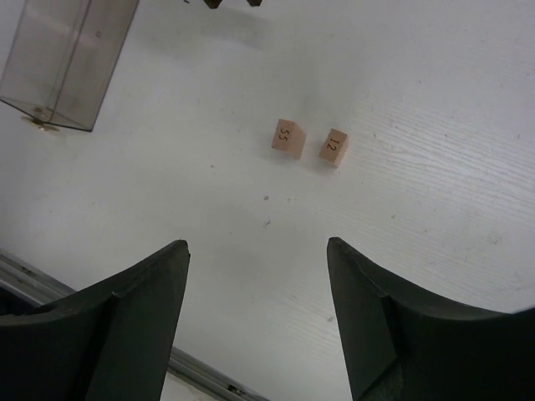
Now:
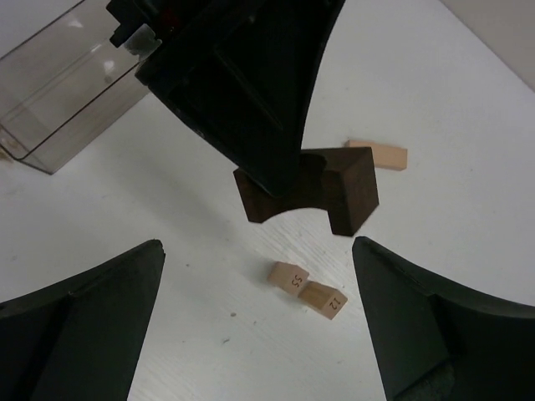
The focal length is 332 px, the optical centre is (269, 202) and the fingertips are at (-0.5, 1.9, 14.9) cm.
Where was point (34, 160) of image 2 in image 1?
[72, 123]
